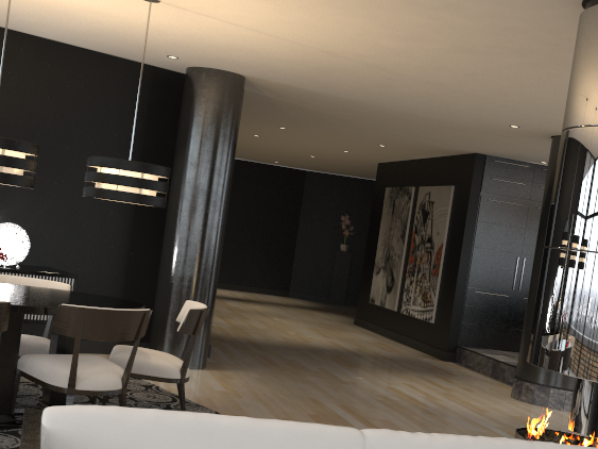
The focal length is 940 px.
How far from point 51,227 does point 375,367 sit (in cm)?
406

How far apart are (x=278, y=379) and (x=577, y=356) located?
471 cm

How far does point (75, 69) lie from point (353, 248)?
1215 centimetres

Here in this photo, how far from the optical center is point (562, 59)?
241 inches

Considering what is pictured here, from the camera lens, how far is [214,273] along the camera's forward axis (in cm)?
869

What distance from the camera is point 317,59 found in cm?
738

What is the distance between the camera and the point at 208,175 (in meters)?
8.56

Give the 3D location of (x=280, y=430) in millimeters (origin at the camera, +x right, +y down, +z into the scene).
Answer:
(-54, 618, 2789)

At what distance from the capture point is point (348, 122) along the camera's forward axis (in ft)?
36.2

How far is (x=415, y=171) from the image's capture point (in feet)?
46.2

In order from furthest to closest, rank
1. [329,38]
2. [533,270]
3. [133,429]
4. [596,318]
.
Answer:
[533,270] → [329,38] → [596,318] → [133,429]

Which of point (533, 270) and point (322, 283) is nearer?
point (533, 270)

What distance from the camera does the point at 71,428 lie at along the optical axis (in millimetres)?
2606

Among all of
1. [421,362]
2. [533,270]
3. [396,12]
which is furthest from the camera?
[421,362]

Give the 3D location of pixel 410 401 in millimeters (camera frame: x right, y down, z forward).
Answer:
(1023, 1622, 8497)

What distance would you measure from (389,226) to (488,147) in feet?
11.7

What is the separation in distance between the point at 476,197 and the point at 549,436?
758 cm

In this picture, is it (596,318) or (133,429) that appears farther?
(596,318)

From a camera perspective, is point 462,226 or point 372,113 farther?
point 462,226

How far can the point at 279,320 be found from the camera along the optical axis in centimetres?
1451

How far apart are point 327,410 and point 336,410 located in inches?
3.5

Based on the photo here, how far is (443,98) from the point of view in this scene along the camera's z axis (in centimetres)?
835

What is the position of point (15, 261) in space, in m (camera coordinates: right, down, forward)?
(-2.31, 0.30, 7.69)
